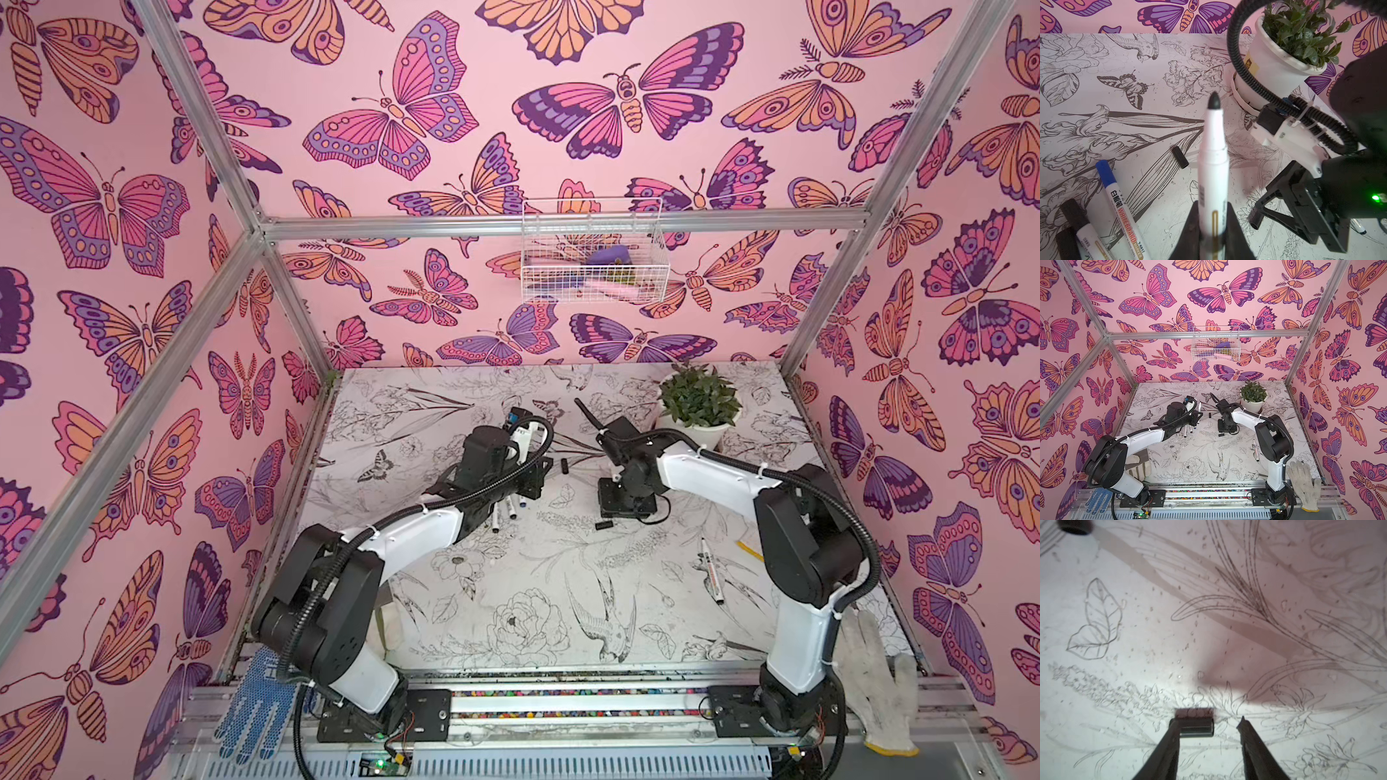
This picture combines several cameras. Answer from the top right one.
1. So how far away from us is the raised pen at 1213,146 in this picture (cm)? No need to be exact. Number only.
5
2. Between the spot at pixel 1347,99 and the spot at pixel 1286,187, which is nearer the lens?
spot at pixel 1347,99
3. For this image, determine the depth of the spot at pixel 1216,239. (in cm) No need to be exact. Number only.
6
4. So how far away from us is the spot at pixel 1375,123 in this picture (cm)? No need to be exact. Number only.
9
5. camera to the spot at pixel 1202,37 distance pls
(in cm) No need to be exact. Number only.
46
6. Estimate the distance from the camera to the spot at pixel 1304,214. (in cm) No need to be exact. Number only.
15
7. Guess how far the spot at pixel 1099,96 is from the lens. (in cm) No need to be exact. Number only.
25
8. Say how far the raised pen at 1213,146 is from the spot at pixel 1375,123. (in cm) No need to be exact. Number only.
10
